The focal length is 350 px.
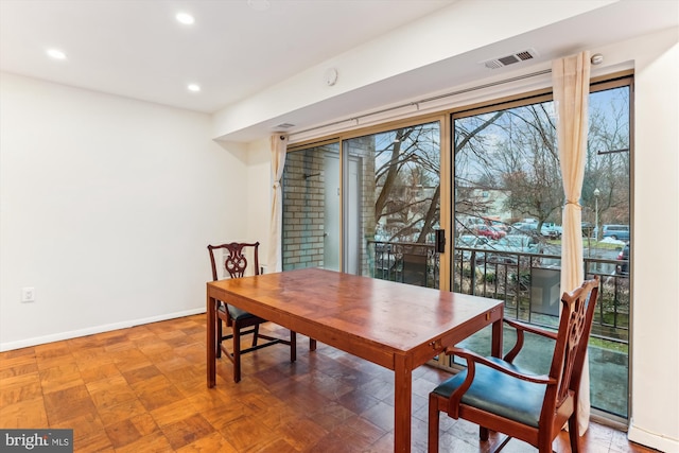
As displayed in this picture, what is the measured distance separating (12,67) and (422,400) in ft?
14.2

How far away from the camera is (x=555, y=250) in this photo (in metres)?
2.35

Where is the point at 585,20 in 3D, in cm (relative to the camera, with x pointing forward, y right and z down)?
(171, 121, -101)

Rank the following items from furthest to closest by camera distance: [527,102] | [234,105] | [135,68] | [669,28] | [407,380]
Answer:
[234,105] → [135,68] → [527,102] → [669,28] → [407,380]

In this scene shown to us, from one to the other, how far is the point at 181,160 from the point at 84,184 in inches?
41.1

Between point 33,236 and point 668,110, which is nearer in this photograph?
point 668,110

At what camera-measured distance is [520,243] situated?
2.51 m

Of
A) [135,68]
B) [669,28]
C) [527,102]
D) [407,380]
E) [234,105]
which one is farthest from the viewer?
[234,105]

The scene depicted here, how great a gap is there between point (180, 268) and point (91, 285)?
0.91 m

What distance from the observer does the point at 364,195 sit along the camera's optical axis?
358cm

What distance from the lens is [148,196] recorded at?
4023 millimetres

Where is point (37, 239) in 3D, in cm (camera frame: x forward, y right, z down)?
(336, -291, 12)

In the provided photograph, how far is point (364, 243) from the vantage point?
11.8 ft

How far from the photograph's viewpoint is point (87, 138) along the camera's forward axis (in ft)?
11.8

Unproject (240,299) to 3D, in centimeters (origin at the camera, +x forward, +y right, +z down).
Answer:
(222, -63, 47)

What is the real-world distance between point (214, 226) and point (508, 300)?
3.56m

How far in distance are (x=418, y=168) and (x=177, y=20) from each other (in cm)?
209

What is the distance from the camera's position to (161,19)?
227 cm

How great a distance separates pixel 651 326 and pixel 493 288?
0.96m

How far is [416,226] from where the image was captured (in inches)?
121

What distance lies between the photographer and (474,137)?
270cm

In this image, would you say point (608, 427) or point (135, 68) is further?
point (135, 68)
